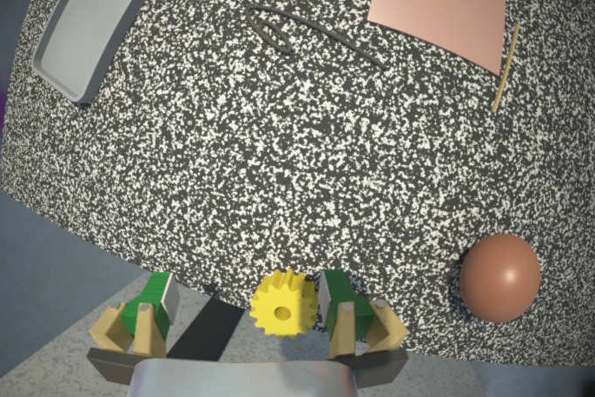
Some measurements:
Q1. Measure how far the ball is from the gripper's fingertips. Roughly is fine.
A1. 0.14 metres

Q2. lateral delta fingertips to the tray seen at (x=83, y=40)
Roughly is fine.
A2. Left 0.15 metres

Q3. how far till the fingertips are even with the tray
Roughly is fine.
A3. 0.13 metres

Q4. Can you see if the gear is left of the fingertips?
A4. No

